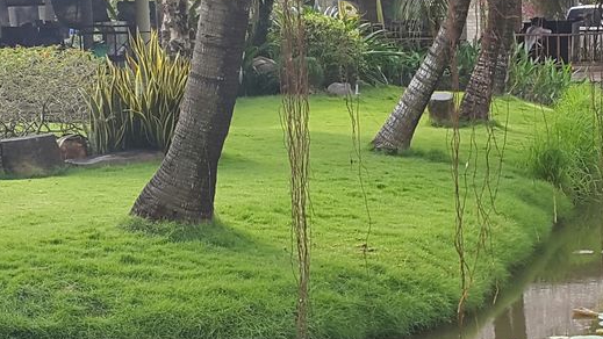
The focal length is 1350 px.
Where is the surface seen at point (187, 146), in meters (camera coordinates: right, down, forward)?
(-0.65, -0.13, 7.98)

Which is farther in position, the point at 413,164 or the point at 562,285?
the point at 413,164

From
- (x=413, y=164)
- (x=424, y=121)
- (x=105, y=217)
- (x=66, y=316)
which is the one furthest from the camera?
(x=424, y=121)

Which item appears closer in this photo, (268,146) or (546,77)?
(268,146)

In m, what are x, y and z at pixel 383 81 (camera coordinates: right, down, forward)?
(1.13, -1.20, 18.52)

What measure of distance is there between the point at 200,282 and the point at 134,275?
1.24 feet

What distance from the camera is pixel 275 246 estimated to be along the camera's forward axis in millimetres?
8020

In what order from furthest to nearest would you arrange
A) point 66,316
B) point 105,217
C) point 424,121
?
point 424,121, point 105,217, point 66,316

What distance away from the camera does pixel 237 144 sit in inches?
479

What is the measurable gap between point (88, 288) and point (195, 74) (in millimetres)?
1466

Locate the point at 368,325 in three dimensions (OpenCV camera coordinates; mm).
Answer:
(353, 824, 7085)

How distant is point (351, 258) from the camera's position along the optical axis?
7812 mm

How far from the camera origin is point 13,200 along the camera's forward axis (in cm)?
929

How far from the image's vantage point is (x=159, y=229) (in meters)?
7.97

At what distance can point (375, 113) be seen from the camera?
15.8m

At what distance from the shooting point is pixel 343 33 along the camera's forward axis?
59.3 feet

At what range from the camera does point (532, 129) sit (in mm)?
13503

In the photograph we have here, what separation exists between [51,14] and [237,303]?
1800cm

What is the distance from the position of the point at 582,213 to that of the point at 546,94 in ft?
17.8

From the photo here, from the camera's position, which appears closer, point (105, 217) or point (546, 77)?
point (105, 217)

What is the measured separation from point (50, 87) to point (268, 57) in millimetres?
6282

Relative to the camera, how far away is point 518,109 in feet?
50.8

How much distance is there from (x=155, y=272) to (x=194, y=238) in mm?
634
